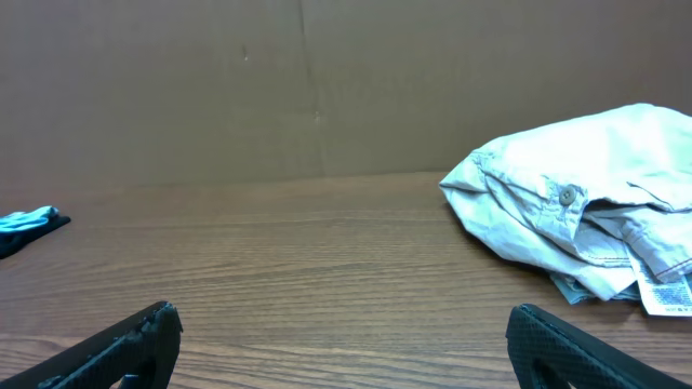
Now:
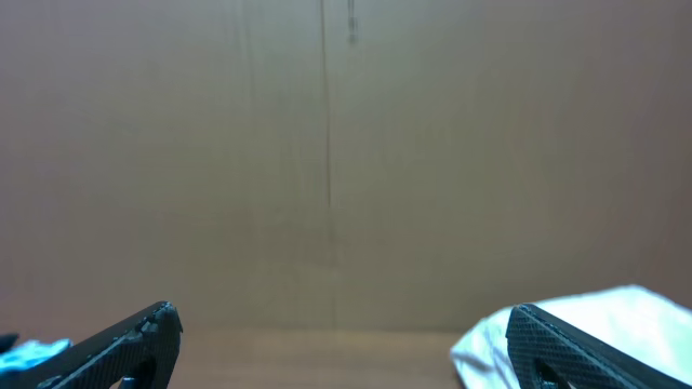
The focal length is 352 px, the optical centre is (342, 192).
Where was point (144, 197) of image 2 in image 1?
[85, 45]
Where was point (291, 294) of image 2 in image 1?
[273, 144]
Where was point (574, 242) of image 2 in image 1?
[582, 62]
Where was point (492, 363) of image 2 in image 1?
[482, 187]
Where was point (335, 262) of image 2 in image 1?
[316, 105]
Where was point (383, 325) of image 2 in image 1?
[371, 169]
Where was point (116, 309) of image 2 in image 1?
[94, 177]
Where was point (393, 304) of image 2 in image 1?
[380, 146]
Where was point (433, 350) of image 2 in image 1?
[421, 186]
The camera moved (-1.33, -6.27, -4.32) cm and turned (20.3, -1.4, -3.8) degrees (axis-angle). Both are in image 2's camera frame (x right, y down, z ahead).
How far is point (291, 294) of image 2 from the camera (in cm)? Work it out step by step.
In image 1: (273, 144)
Lens distortion: small
Without the rotation = (273, 144) rotated by (-20.3, 1.4, 3.8) degrees = (280, 266)
Disparity in y = 266 - 294 = -28 px
Pixels from centre = 266 - 192 = 74 px
Depth = (focal length * move down - pixels from centre * move ahead) / disparity = (352 * (-6.27) - 74 * (-4.32)) / (-28) = (-2207.04 - (-319.68)) / (-28) = -1887.36 / (-28) = 67.4 cm
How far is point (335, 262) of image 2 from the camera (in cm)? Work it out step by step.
In image 1: (316, 105)
Lens distortion: small
Without the rotation = (316, 105) rotated by (-20.3, 1.4, 3.8) degrees = (327, 230)
Disparity in y = 230 - 262 = -32 px
Pixels from centre = 230 - 192 = 38 px
Depth = (focal length * move down - pixels from centre * move ahead) / disparity = (352 * (-6.27) - 38 * (-4.32)) / (-32) = (-2207.04 - (-164.16)) / (-32) = -2042.88 / (-32) = 63.8 cm
